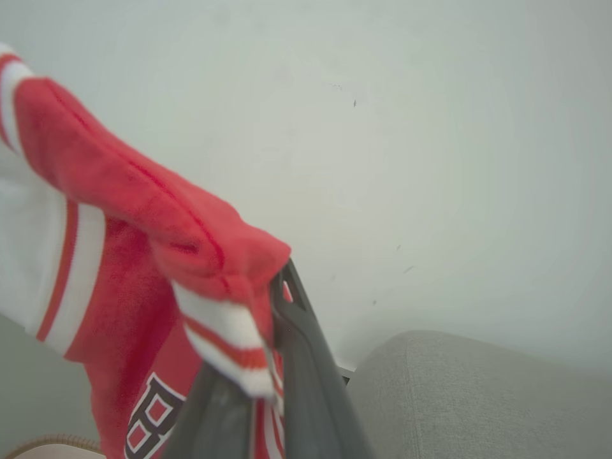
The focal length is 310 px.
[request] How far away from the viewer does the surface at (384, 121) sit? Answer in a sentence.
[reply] Measured from the camera, the surface at (384, 121) is 50.8 cm away.
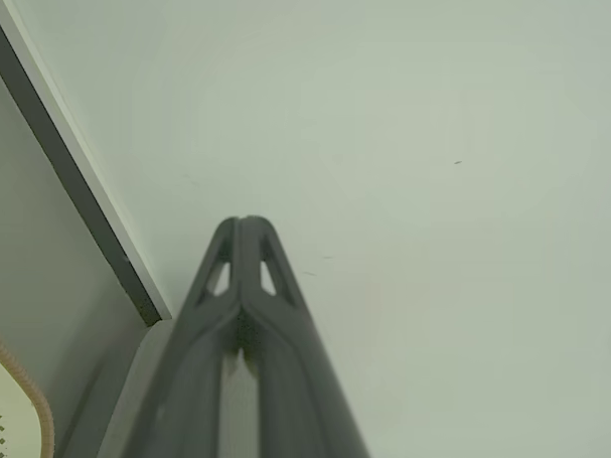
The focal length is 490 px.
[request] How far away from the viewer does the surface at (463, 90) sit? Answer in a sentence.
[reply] Measured from the camera, the surface at (463, 90) is 64.2 cm away.
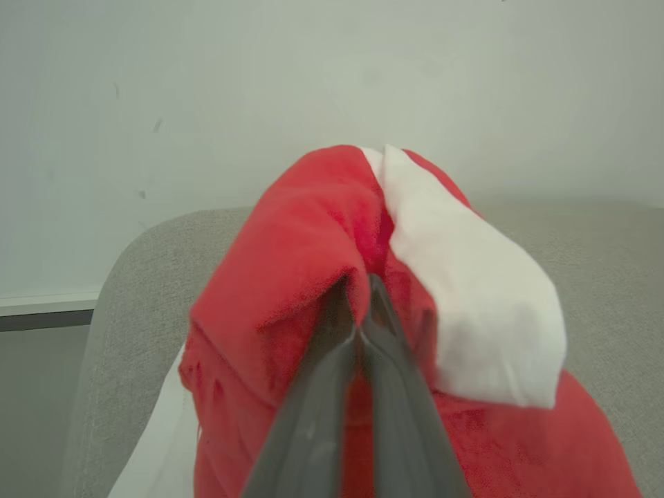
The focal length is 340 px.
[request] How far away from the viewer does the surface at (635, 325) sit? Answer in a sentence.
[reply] Measured from the camera, the surface at (635, 325) is 24.1 cm away.
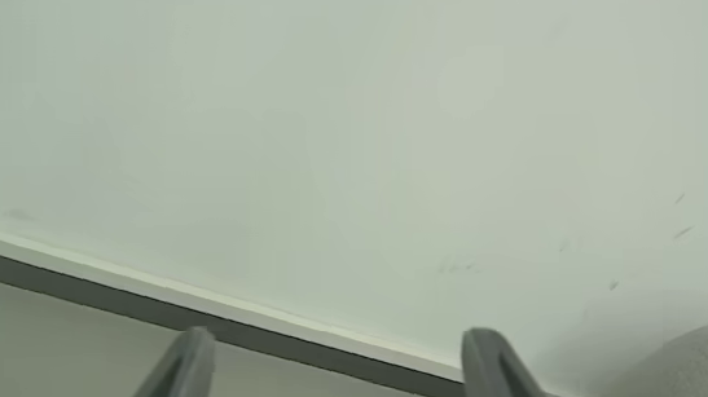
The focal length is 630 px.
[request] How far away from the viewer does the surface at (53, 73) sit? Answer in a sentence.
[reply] Measured from the camera, the surface at (53, 73) is 61.8 cm away.
